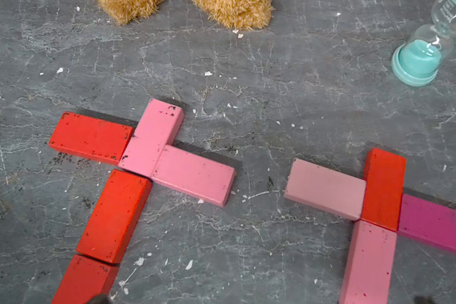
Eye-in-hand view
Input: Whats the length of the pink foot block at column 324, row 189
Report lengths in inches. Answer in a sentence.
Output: The true length of the pink foot block at column 324, row 189, not its pixel size, is 2.4 inches.
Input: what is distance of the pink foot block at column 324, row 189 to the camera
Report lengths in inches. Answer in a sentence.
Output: Looking through the camera, the pink foot block at column 324, row 189 is about 9.3 inches away.
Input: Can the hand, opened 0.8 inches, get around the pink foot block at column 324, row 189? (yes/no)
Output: no
